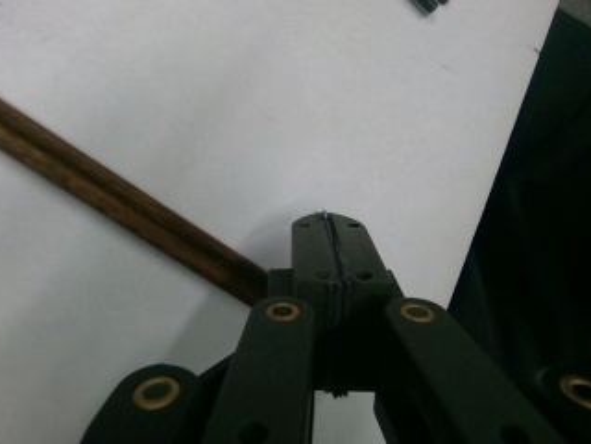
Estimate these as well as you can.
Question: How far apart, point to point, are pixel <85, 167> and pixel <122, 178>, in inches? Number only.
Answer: 0.4

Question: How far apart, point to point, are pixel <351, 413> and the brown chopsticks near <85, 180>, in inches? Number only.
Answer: 3.6

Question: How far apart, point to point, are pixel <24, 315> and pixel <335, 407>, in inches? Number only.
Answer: 3.1

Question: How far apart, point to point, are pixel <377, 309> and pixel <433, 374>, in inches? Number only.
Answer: 0.8

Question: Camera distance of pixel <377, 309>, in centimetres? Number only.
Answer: 7.3

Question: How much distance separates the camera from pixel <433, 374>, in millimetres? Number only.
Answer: 55

